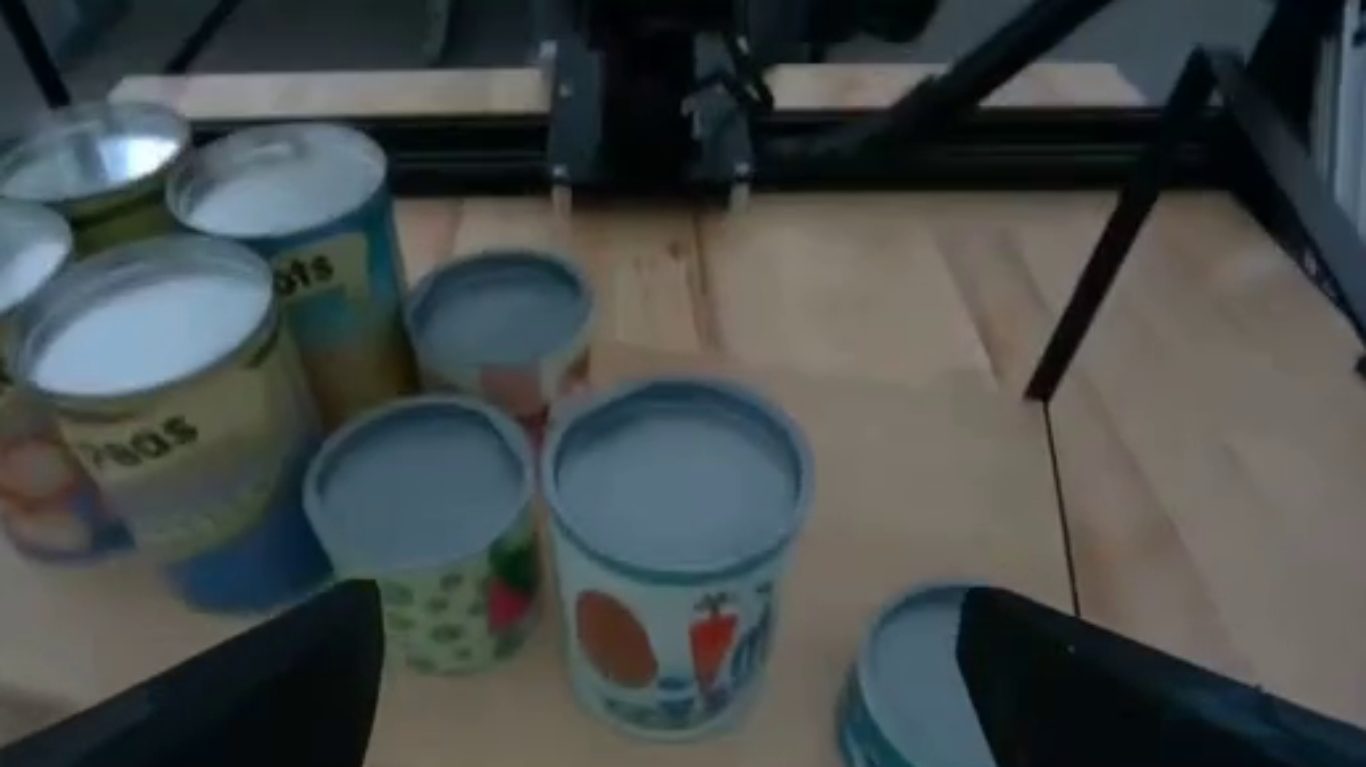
Input: The can at pixel (668, 638): how wide? Tell me briefly.
Output: The can at pixel (668, 638) measures 6.0 cm across.
Input: Next: overall length of the can at pixel (668, 638). Answer in a sentence.
Output: The longest side of the can at pixel (668, 638) is approximately 10.0 cm.
Input: Let me know the depth of the can at pixel (668, 638). Answer in a sentence.
Output: By my estimate, the can at pixel (668, 638) is 21.0 cm from the camera.
